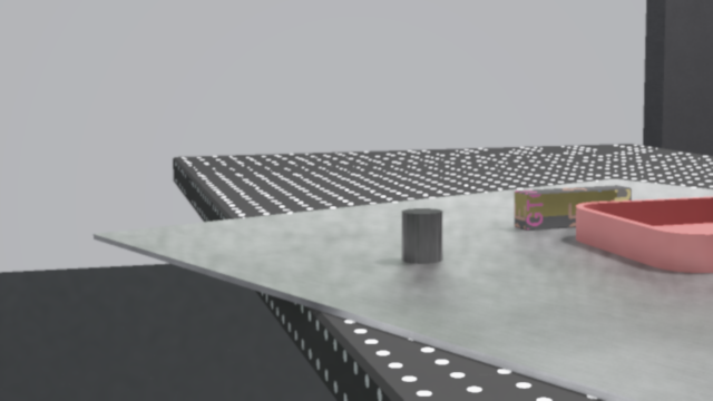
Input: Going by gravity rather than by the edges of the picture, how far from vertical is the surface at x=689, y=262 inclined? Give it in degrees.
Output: 0
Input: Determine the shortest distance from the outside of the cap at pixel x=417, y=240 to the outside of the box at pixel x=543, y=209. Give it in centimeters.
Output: 9.7
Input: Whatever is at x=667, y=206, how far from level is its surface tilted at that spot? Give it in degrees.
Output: 90
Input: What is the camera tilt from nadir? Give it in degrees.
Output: 83
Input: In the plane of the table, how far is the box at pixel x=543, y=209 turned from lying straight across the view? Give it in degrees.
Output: 20
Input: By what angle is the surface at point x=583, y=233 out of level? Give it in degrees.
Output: 90
